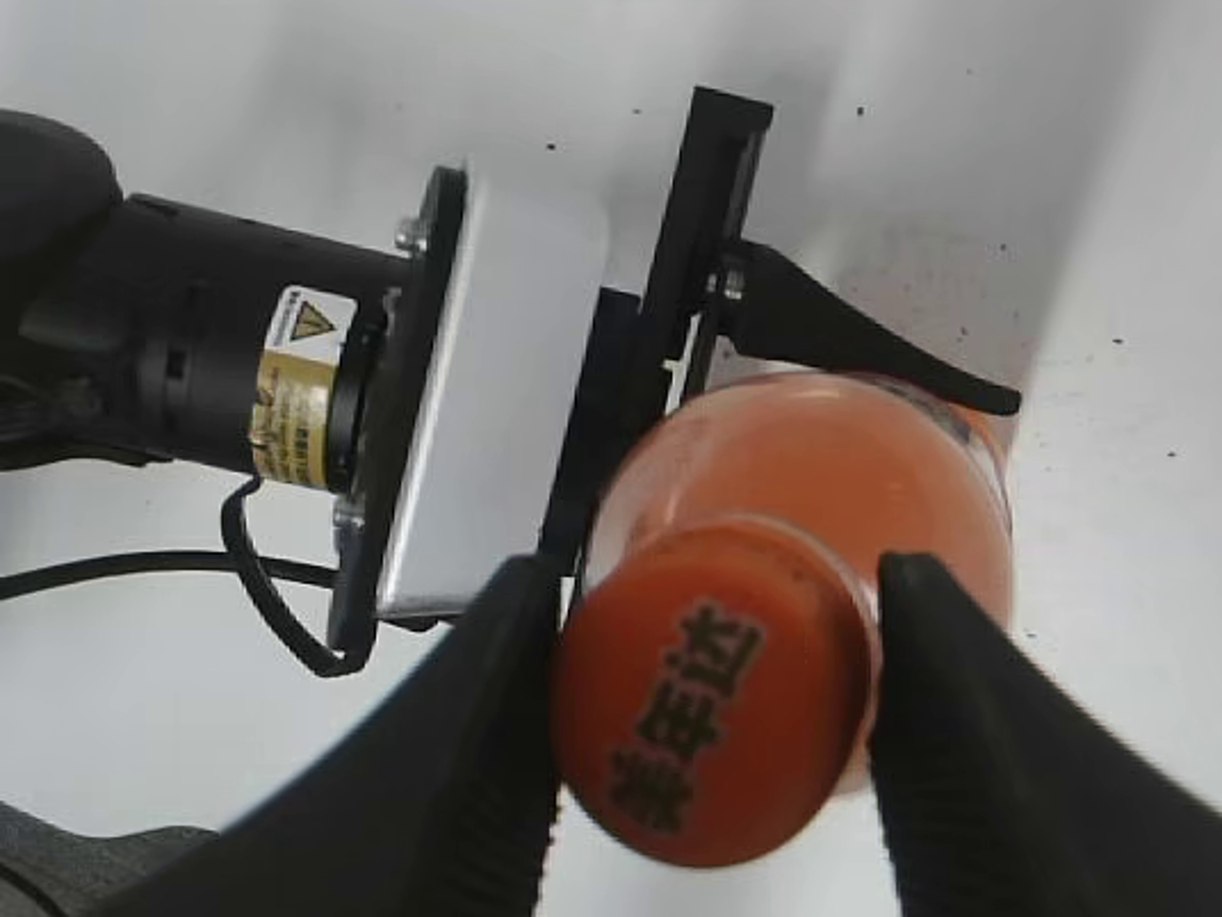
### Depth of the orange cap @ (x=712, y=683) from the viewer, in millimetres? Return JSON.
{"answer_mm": 98}

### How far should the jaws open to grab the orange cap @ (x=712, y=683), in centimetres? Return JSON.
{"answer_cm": 3.1}

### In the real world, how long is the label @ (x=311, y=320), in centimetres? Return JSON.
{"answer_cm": 4.1}

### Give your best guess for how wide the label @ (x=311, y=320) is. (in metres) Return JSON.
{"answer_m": 0.014}

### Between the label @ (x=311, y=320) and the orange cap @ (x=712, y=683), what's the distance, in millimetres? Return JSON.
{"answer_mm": 157}

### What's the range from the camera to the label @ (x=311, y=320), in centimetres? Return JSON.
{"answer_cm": 22.5}

